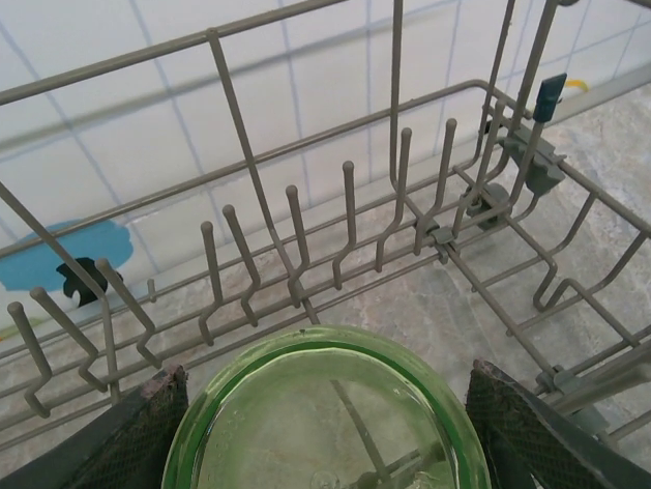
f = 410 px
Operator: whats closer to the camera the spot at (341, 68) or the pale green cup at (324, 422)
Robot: the pale green cup at (324, 422)
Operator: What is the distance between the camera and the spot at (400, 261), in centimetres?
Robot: 28.1 centimetres
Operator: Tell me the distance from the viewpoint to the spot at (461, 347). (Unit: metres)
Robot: 0.240 metres
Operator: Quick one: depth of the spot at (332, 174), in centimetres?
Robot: 34.5 centimetres
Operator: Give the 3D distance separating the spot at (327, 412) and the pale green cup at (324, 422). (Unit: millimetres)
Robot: 2 millimetres
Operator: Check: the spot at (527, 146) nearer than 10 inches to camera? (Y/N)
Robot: Y
